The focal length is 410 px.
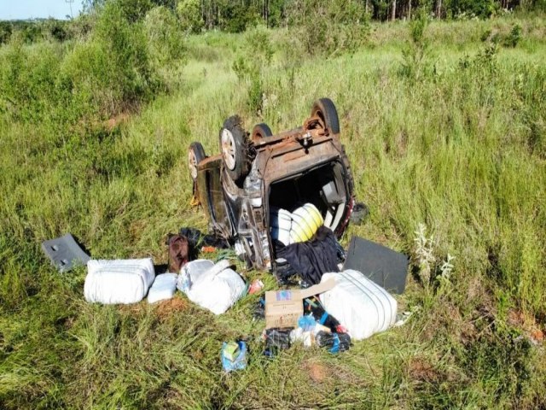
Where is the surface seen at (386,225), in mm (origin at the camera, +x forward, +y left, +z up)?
(4344, -1221, -224)

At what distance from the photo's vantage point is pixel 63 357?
2807 mm

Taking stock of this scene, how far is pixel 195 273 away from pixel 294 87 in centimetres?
483

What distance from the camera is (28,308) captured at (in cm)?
320

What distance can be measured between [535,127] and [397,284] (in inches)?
122

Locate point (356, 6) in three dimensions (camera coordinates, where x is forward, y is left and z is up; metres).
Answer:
(10.47, -2.15, 5.12)

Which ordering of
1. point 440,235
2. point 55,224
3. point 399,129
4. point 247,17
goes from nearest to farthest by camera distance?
point 440,235 → point 55,224 → point 399,129 → point 247,17

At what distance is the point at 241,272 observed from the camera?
3840 mm

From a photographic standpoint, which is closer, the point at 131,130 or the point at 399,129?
the point at 399,129

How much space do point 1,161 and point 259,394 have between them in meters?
5.44

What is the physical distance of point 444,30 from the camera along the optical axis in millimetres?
15039

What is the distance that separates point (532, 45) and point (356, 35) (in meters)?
5.21

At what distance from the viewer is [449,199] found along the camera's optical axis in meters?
4.20

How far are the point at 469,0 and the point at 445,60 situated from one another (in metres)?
22.4

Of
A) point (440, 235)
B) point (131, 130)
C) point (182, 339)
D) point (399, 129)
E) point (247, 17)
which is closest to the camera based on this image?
point (182, 339)

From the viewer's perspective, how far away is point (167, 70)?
377 inches

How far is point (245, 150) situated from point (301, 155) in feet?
1.95

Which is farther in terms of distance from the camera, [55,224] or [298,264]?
[55,224]

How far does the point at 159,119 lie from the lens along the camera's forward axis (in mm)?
7480

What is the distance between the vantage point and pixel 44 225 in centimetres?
438

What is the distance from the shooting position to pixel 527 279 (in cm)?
294

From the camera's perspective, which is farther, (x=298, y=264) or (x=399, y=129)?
(x=399, y=129)

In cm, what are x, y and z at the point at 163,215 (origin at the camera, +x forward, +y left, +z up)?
(497, 134, -13)
